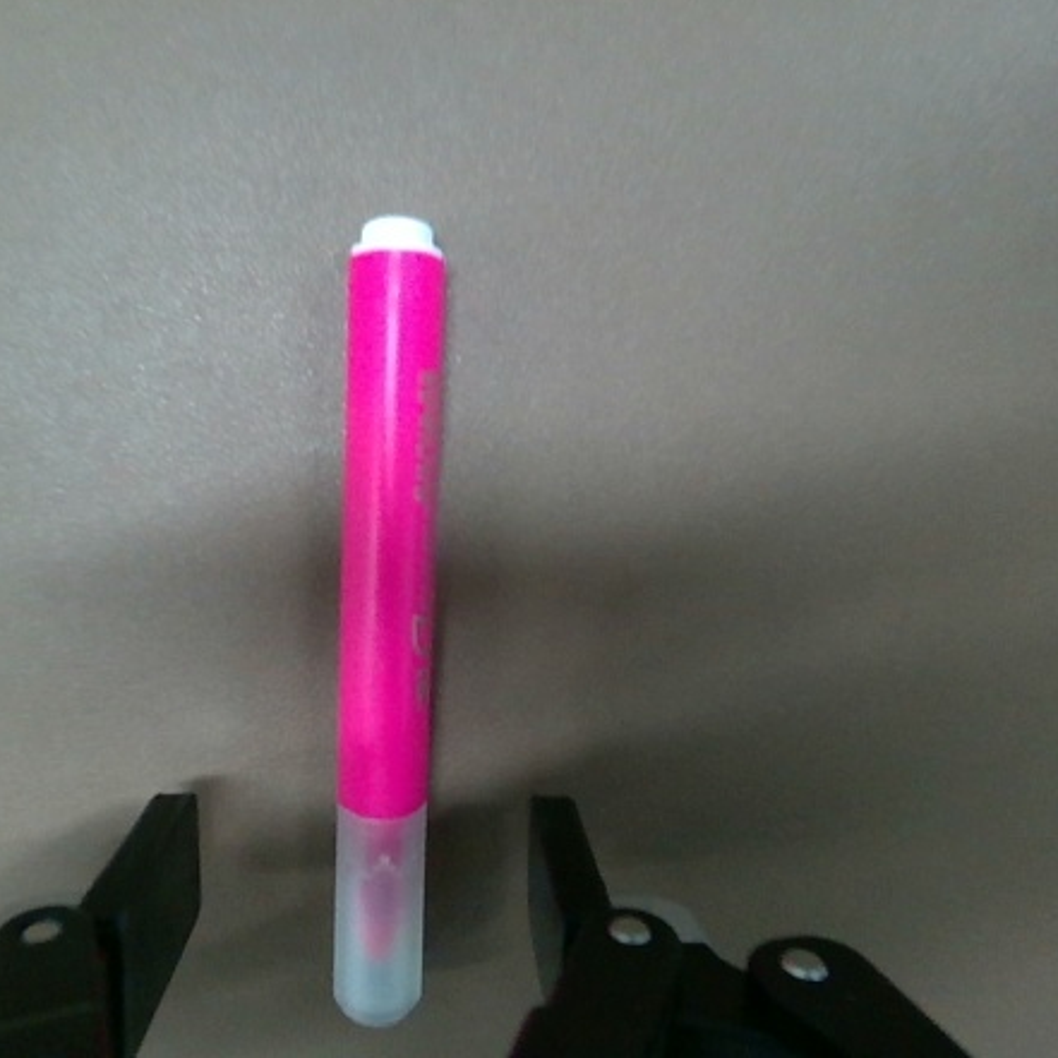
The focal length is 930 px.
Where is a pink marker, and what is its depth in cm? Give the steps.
Location: (394, 265)
Opposite edges: (343, 620), (434, 622)
Span in the image = √((434 − 343)² + (622 − 620)²) = 91 px
True span ≈ 1.4 cm
Depth = focal length × true span ÷ span in the image = 930 × 1.4 ÷ 91 = 14.3 cm
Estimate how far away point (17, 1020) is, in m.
0.090
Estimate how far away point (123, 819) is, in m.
0.158
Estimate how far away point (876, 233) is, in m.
0.156
